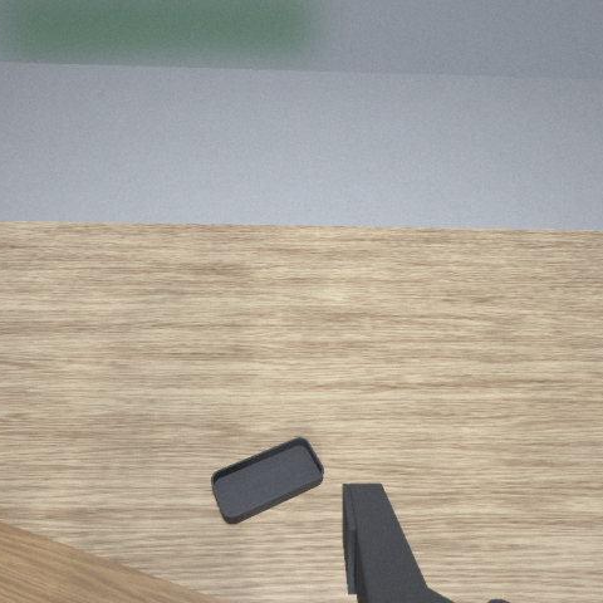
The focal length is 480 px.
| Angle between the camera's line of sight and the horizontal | 39 degrees |
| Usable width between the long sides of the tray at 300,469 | 37mm |
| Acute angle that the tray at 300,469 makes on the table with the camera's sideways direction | 27 degrees |
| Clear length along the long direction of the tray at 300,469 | 78mm |
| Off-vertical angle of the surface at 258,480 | 90 degrees |
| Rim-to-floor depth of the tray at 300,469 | 9mm |
